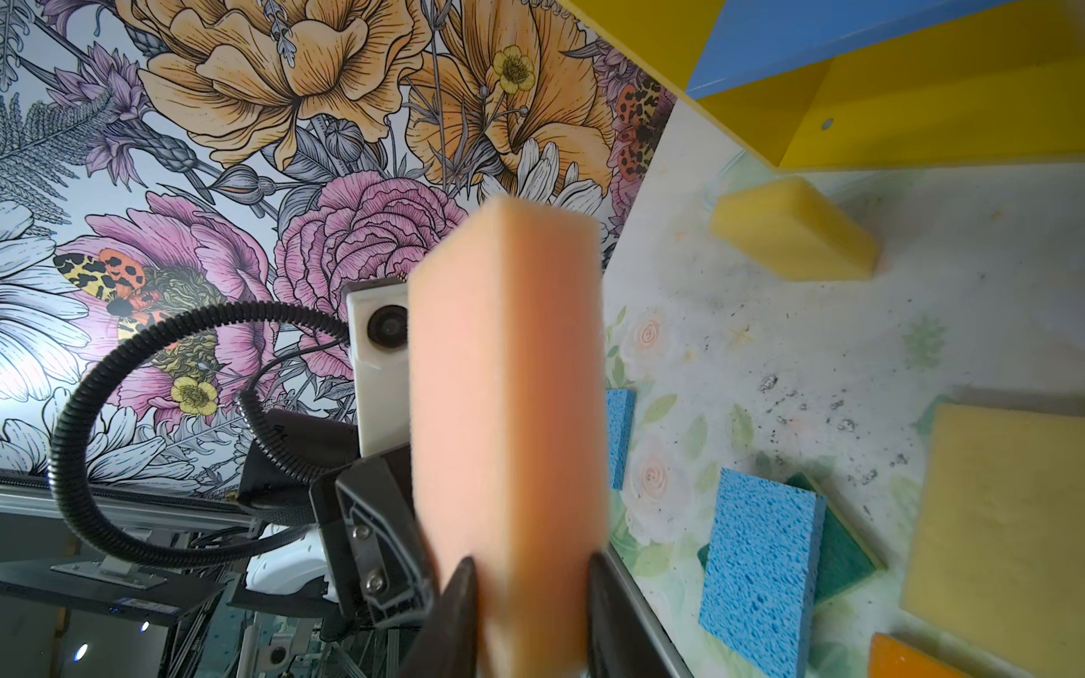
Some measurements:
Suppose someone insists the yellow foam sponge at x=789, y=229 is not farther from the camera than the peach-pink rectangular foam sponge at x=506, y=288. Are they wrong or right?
wrong

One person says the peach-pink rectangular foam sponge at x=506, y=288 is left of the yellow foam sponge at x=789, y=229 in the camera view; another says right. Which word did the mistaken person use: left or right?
right

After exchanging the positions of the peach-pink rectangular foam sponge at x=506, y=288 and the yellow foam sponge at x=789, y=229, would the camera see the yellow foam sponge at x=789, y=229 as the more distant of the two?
no

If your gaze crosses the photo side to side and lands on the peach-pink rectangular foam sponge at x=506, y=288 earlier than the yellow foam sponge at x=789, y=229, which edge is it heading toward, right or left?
right

